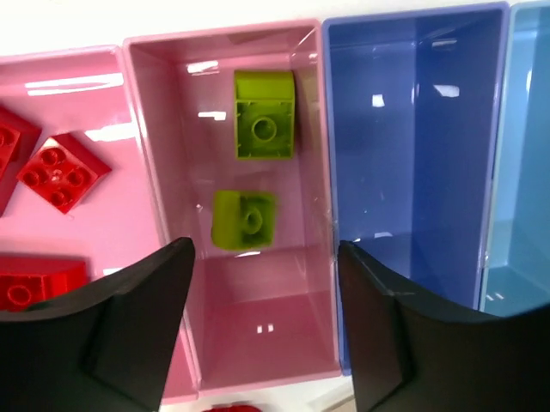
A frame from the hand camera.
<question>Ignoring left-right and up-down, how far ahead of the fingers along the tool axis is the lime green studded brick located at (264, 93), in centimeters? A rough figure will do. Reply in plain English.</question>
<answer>Looking down the gripper's axis, the fingertips are behind the lime green studded brick located at (264, 93) by 8 cm.</answer>
